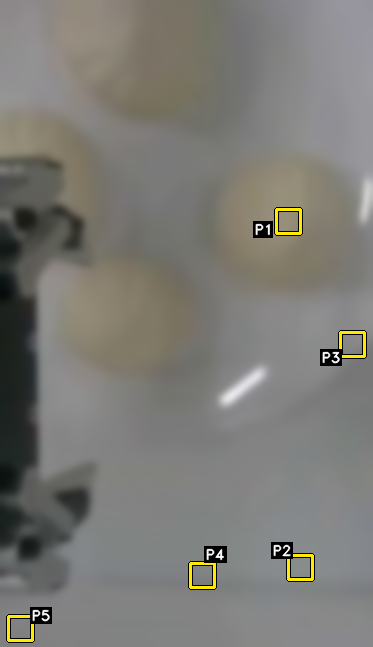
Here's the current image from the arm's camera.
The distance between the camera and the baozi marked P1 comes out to 31.3 cm.
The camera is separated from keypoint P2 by 46.3 cm.
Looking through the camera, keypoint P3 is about 35.5 cm away.
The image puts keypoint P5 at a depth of 41.9 cm.
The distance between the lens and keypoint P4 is 46.3 cm.
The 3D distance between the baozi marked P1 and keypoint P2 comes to 33.5 cm.
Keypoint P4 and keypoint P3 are 26.9 cm apart.
